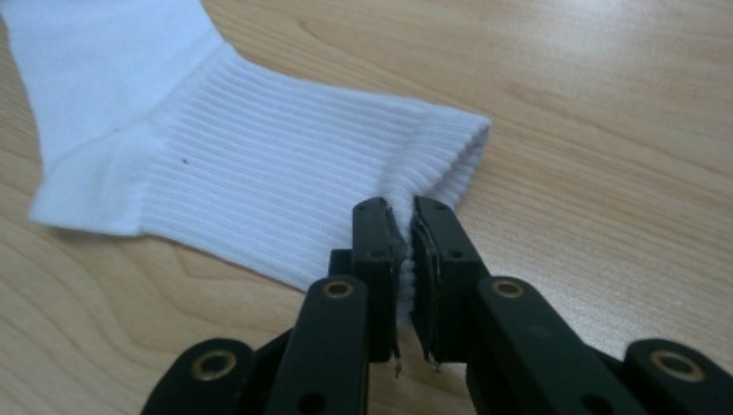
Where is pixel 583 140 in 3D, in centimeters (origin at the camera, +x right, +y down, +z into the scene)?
(7.4, -2.2, 12.7)

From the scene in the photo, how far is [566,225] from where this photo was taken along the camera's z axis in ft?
0.383

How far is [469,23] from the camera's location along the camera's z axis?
0.151 meters

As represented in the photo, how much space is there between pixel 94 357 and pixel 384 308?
0.325 feet

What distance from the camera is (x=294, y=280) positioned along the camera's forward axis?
0.336ft

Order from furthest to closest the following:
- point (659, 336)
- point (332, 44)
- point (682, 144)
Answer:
point (332, 44)
point (682, 144)
point (659, 336)

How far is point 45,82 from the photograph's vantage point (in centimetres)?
16.0

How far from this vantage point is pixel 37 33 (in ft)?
0.559

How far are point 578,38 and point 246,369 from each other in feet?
0.523

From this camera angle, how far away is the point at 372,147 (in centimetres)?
11.6

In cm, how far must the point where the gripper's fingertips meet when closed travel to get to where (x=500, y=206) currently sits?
3.6

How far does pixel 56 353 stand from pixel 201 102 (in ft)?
0.310

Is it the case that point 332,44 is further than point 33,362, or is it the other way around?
point 332,44

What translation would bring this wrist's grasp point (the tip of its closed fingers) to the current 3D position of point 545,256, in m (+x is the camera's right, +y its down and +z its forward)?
(0.046, 0.009, 0.002)

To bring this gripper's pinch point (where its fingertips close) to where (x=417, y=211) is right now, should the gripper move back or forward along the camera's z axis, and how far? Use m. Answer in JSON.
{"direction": "back", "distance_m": 0.017}

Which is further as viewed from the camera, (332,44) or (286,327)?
(332,44)

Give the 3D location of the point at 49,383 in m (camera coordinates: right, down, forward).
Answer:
(-0.096, 0.053, 0.113)

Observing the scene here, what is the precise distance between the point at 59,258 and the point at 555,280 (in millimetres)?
163

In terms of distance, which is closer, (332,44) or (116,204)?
(116,204)

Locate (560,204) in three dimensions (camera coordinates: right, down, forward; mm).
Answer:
(62, -1, 119)

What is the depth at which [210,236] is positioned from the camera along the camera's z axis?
124 mm

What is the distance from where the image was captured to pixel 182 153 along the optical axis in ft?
0.442

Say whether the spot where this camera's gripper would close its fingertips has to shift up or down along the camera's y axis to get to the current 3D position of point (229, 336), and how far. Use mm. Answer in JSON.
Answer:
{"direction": "down", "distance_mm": 33}

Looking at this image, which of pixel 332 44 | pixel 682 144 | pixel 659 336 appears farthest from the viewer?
pixel 332 44

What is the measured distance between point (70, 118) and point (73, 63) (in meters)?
0.031

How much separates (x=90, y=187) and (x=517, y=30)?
171 millimetres

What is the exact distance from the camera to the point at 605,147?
0.125 metres
